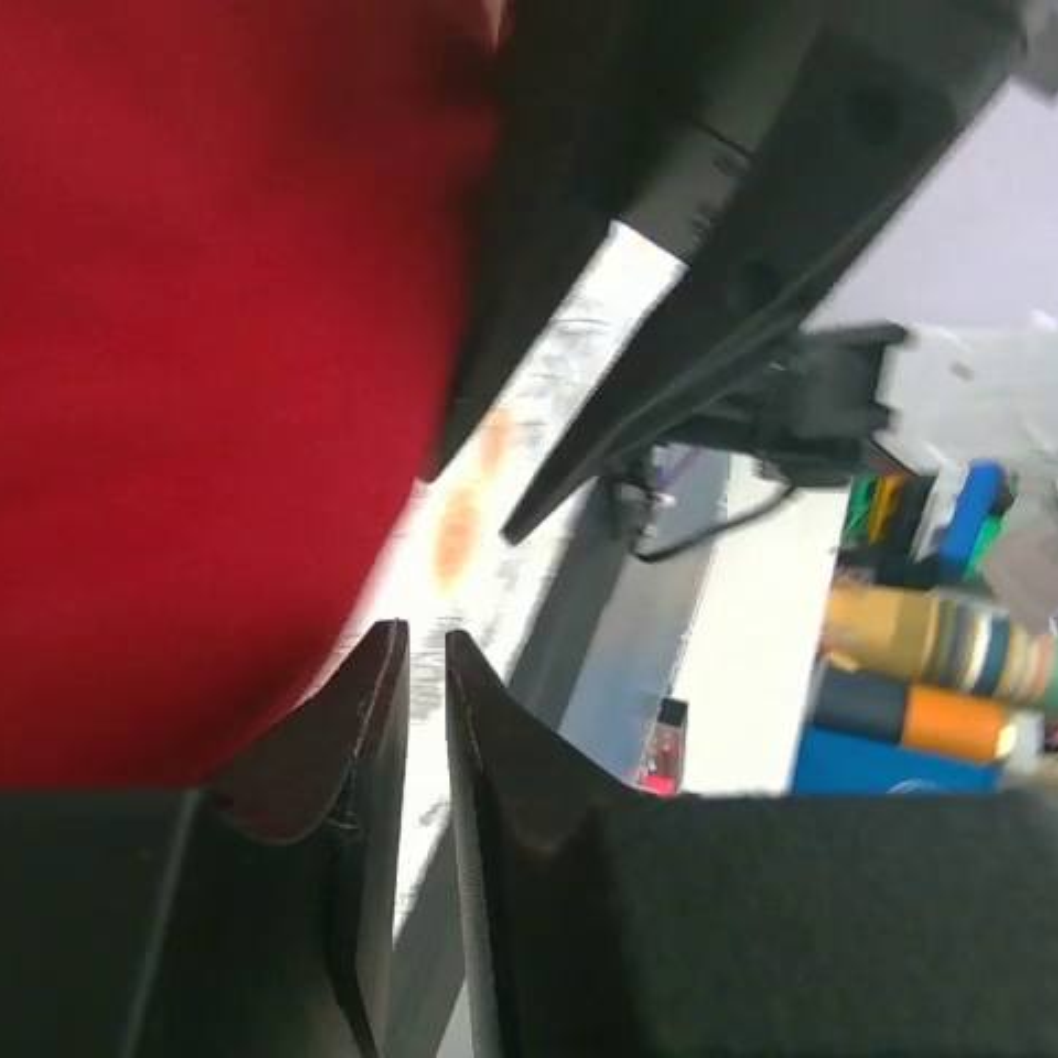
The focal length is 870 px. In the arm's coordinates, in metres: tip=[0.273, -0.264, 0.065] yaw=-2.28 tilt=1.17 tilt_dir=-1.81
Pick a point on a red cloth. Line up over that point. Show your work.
Red cloth: at (12, 472)
Where the gripper would land: (199, 582)
Gap right in the picture: about -0.031 m
Gap up in the picture: about 0.034 m
Picture right, in the arm's axes = (cos(yaw), sin(yaw)) = (cos(-2.28), sin(-2.28)) = (-0.651, -0.759)
Picture up, in the arm's axes = (-sin(yaw), cos(yaw)) = (0.759, -0.651)
Move = gap right * picture right + gap up * picture up = -0.031 * (-0.651, -0.759) + 0.034 * (0.759, -0.651) = (0.046, 0.001) m
Goal = tip + move = (0.273, -0.264) + (0.046, 0.001) = (0.319, -0.263) m
Distance to move = sqrt(0.046^2 + 0.001^2) = 0.046 m
Already lined up (within 0.02 m)? 0.046 >= 0.02, so no
